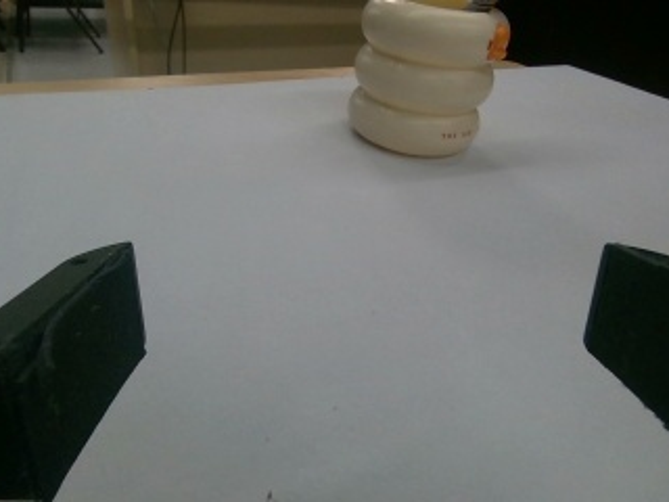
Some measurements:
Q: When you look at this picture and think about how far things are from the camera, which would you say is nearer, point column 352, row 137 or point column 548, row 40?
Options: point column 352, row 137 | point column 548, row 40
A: point column 352, row 137
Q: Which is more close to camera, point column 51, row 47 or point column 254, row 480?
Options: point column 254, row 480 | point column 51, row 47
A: point column 254, row 480
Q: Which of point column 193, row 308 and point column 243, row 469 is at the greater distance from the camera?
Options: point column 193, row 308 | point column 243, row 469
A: point column 193, row 308
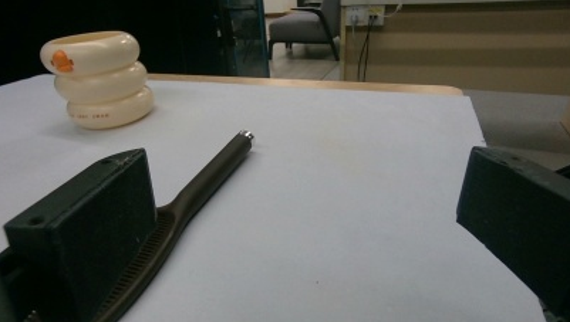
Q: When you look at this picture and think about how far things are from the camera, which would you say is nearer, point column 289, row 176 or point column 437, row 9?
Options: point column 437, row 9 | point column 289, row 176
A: point column 289, row 176
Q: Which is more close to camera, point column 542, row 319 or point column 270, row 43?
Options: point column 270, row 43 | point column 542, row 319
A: point column 542, row 319
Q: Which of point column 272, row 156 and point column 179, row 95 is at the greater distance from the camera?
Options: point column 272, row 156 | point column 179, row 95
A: point column 179, row 95
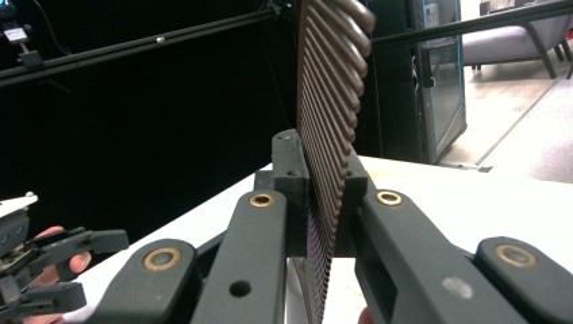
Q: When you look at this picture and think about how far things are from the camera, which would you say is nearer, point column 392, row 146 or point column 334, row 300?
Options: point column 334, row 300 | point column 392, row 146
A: point column 334, row 300
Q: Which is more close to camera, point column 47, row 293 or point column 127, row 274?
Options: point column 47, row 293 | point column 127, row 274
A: point column 127, row 274
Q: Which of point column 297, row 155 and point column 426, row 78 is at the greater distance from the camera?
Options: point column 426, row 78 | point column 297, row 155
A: point column 426, row 78
